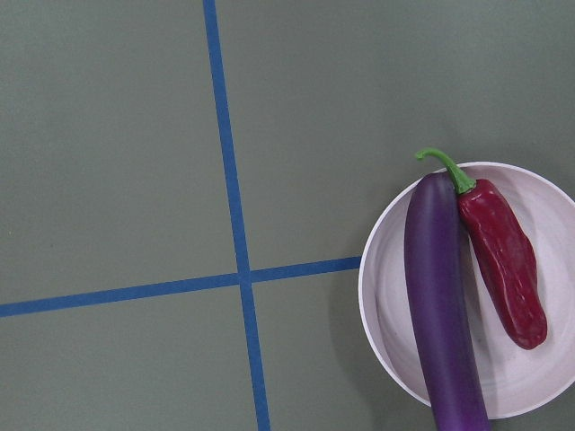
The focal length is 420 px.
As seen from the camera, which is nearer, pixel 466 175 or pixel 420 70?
pixel 466 175

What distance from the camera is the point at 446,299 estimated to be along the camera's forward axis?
0.29m

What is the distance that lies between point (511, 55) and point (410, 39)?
90mm

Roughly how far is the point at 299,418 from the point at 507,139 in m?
0.29

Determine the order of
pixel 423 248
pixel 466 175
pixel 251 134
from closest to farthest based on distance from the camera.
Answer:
pixel 423 248, pixel 466 175, pixel 251 134

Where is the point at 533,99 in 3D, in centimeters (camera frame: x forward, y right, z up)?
(36.1, 21.3, 10.3)

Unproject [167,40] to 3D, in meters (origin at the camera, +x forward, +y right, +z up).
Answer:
(0.352, -0.101, 0.149)

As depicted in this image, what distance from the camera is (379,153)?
1.165 ft

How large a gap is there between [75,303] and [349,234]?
23.4 cm

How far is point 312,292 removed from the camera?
1.146 ft

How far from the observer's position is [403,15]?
36.0cm

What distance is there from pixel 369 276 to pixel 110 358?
0.22 metres

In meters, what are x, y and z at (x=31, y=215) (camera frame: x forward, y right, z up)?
(0.344, -0.211, 0.002)

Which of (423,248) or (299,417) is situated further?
(299,417)

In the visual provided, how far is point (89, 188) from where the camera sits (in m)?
0.35

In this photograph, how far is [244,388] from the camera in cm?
34.5

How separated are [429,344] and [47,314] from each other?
30.2 centimetres

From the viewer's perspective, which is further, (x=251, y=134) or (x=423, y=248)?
(x=251, y=134)

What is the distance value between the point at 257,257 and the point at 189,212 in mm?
68

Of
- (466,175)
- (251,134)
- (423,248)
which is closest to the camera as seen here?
(423,248)

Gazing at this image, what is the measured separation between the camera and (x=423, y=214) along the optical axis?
0.30 m

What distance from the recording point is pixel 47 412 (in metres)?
0.34

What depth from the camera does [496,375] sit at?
0.34 m
